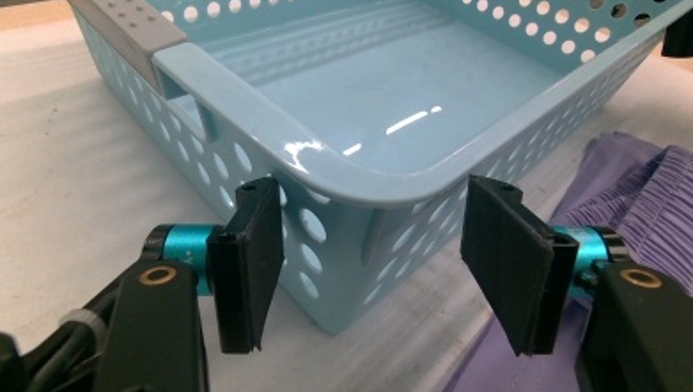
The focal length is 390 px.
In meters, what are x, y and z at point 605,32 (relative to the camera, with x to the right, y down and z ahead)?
(0.173, -0.109, 0.260)

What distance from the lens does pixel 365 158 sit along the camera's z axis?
19.6cm

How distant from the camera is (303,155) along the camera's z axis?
0.07 m

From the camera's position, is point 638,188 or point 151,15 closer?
point 151,15

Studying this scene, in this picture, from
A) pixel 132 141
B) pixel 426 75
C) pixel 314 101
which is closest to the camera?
pixel 132 141

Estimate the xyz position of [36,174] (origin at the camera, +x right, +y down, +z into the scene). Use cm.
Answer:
(-13.0, -0.9, 15.9)

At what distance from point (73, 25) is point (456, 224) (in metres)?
0.27

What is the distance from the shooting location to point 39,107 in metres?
0.19

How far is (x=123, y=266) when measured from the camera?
13.7cm

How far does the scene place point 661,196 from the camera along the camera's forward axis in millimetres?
168

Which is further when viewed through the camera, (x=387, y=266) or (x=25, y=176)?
(x=25, y=176)

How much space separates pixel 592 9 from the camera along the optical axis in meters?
0.26

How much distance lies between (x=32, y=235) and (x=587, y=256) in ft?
0.58

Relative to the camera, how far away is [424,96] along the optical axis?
0.801 ft

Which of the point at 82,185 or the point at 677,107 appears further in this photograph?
the point at 677,107

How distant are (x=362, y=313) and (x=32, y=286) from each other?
0.11m

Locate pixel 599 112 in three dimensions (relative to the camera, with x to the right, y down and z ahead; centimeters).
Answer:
(17.8, -5.9, 27.2)

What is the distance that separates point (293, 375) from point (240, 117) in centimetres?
8.8

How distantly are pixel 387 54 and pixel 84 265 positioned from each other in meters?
0.22

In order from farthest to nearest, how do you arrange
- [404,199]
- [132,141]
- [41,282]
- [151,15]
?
[132,141]
[41,282]
[151,15]
[404,199]

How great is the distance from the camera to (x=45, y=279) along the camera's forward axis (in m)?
0.13

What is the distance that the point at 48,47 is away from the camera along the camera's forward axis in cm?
22.3

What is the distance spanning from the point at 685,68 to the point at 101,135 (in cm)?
46.8
